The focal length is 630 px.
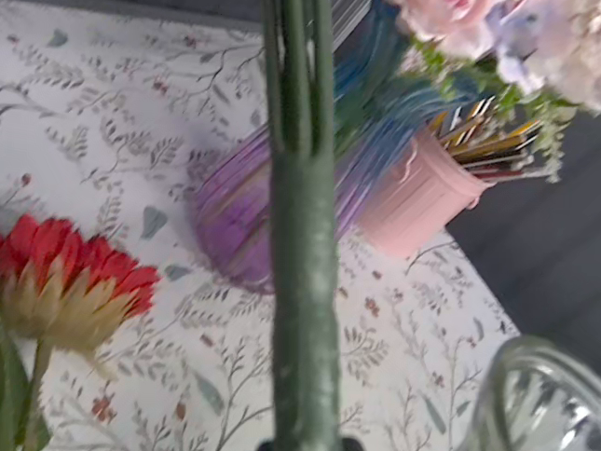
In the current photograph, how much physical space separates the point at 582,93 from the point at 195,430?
28.1cm

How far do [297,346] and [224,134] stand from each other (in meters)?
0.490

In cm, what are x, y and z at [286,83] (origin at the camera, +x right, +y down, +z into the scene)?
(-0.2, -1.9, 8.7)

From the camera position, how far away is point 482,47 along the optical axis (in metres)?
0.288

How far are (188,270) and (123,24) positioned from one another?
0.240 m

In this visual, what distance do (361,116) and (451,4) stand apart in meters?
0.131

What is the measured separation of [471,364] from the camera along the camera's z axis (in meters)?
0.607

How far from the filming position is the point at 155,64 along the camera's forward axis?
1.809 ft

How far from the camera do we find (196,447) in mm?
381

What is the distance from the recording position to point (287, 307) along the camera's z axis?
0.084 metres

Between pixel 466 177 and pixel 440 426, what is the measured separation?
7.57 inches

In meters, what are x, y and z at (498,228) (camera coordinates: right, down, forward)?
(0.241, -0.002, 0.768)

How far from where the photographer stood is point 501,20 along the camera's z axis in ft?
0.951

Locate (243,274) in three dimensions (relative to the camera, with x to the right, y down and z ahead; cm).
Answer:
(-4.0, 2.9, 45.5)

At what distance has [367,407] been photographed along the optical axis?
488 mm

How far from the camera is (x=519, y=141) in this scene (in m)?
0.519

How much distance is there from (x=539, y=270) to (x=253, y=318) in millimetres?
422

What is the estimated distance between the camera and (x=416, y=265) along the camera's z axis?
64.5cm
